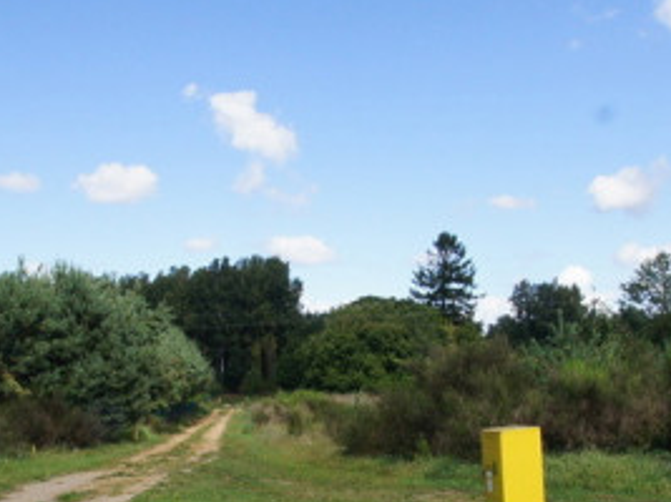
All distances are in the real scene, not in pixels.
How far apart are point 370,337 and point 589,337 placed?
43.8 metres

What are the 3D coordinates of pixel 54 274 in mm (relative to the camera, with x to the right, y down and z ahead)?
(-9305, 850, 32570)

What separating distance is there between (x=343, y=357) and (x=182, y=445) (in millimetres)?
35353

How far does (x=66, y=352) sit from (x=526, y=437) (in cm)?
2480

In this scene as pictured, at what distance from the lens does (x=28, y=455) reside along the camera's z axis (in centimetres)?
2658

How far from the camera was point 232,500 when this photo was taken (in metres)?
16.1

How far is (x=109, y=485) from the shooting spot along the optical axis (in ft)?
63.1

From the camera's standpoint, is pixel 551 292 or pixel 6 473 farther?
pixel 551 292

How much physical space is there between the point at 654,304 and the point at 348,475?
42.8 meters

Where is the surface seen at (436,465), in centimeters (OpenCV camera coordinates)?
(231, 497, 2242)

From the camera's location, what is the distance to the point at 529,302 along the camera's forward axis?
7989cm

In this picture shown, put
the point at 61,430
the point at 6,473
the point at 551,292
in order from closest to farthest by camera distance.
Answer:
the point at 6,473, the point at 61,430, the point at 551,292

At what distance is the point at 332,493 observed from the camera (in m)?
18.5

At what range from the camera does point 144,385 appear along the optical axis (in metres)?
34.9

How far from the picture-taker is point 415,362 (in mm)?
25651

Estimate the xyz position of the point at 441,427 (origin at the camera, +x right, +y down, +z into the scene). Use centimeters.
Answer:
(261, 443, 2421)

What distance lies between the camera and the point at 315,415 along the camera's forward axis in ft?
115

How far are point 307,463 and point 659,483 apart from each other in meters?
11.0

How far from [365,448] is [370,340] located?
43808 millimetres

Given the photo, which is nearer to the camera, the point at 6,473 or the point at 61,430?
the point at 6,473

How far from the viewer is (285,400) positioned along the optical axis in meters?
55.0

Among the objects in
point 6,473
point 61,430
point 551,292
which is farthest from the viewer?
point 551,292

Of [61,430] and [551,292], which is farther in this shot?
[551,292]
